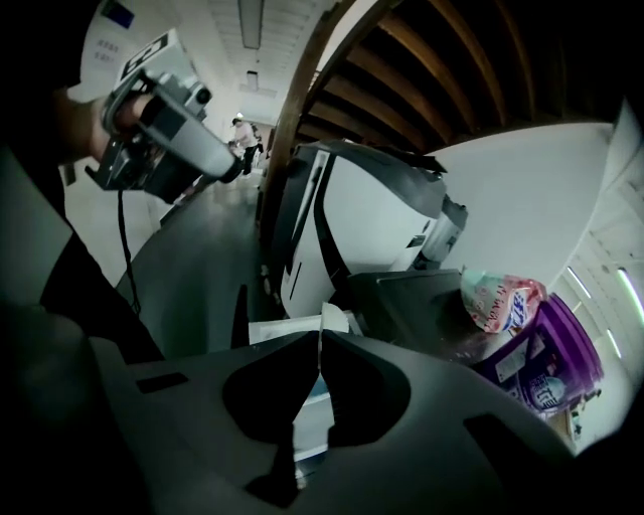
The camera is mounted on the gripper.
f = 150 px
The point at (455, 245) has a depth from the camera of 100 cm.
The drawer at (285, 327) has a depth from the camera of 19 cm.
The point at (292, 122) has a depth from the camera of 98 cm.
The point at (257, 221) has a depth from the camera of 187 cm.
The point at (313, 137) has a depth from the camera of 126 cm.
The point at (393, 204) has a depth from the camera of 37 cm.
